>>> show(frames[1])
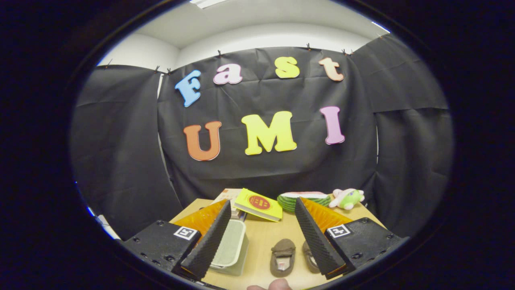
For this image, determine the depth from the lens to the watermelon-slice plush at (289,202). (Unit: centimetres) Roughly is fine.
64 centimeters
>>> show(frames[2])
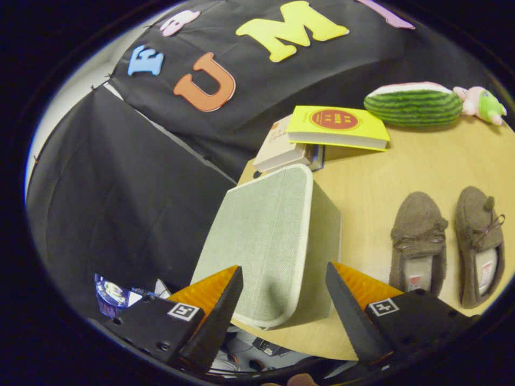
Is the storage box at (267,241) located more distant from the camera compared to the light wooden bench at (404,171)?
no
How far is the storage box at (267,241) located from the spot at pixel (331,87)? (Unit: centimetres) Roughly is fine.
66 centimeters
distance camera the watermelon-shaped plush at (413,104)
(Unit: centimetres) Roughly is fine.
23 centimeters
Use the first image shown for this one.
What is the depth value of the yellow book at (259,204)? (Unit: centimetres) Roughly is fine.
63 centimeters
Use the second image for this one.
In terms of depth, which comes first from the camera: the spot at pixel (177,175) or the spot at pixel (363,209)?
the spot at pixel (363,209)
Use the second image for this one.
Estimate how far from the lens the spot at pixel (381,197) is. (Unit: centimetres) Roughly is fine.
30 centimeters
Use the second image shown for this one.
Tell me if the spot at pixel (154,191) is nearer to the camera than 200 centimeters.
yes
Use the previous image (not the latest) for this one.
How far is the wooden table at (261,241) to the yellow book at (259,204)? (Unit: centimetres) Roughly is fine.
23 centimeters
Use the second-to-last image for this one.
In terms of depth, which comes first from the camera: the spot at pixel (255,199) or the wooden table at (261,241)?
the wooden table at (261,241)
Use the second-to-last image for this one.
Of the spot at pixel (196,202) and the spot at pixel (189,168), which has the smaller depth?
the spot at pixel (196,202)
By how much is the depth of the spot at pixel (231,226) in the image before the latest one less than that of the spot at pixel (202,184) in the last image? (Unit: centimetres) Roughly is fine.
71 centimeters
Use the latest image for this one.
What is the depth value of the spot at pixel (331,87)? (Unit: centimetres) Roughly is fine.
50 centimeters
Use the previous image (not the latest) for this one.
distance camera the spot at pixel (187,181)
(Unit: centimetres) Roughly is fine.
100 centimeters
